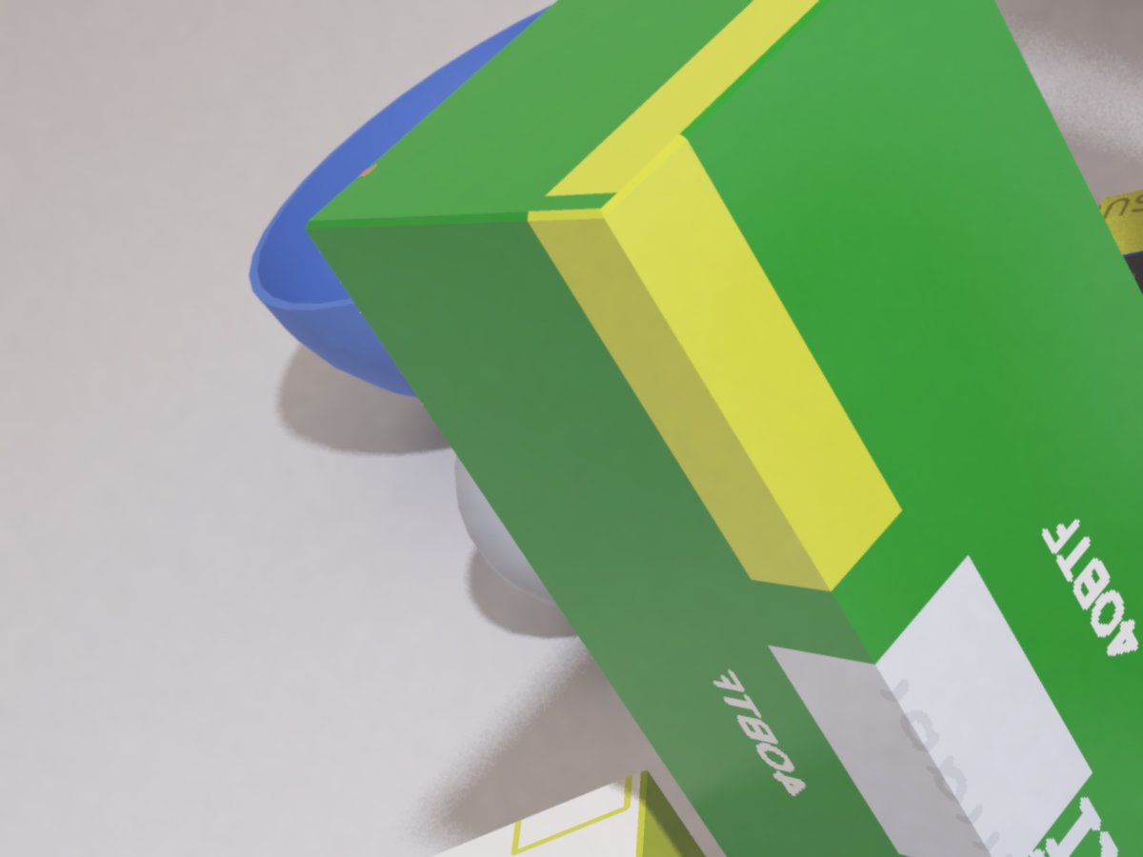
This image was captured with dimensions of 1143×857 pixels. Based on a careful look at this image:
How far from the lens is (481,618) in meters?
0.641

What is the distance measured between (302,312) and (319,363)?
0.557 feet

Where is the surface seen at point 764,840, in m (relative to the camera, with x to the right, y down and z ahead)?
(0.029, 0.062, 0.366)

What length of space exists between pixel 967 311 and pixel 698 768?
0.297ft

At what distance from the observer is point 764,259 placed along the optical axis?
291 millimetres

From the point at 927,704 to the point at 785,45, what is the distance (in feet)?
0.282

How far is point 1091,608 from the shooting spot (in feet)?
1.079

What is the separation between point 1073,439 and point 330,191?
49.1cm

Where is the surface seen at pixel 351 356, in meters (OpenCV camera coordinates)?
(-0.063, -0.020, 0.691)

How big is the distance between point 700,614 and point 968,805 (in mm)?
44

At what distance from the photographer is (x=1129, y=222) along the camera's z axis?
59.7 cm

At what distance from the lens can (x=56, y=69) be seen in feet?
4.915

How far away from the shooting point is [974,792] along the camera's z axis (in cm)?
31.7

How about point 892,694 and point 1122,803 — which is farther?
point 1122,803

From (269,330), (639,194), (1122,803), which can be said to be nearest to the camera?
(639,194)

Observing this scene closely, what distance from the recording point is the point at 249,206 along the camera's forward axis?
41.46 inches

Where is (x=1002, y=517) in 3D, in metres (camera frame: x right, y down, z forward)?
(0.056, 0.012, 0.318)

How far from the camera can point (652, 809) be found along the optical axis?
0.400m

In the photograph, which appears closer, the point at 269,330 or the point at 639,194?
the point at 639,194

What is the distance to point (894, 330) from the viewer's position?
305mm

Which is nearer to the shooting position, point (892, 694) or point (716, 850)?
point (892, 694)

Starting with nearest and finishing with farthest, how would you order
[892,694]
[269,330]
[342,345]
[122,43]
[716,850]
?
[892,694]
[716,850]
[342,345]
[269,330]
[122,43]

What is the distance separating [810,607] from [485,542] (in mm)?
282
